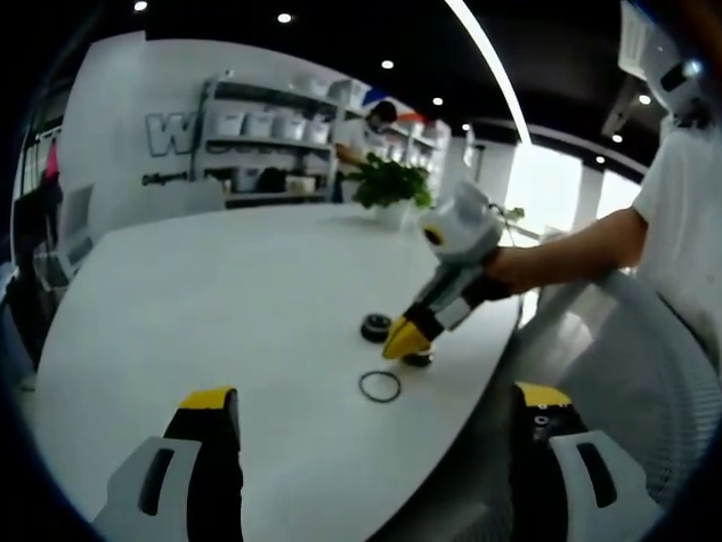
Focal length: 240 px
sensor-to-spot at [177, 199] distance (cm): 94.6
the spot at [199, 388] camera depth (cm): 18.1
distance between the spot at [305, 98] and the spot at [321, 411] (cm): 267.8
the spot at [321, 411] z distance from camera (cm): 19.3
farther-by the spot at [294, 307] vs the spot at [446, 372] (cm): 9.4
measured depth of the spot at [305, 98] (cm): 199.4
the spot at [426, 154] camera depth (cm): 402.4
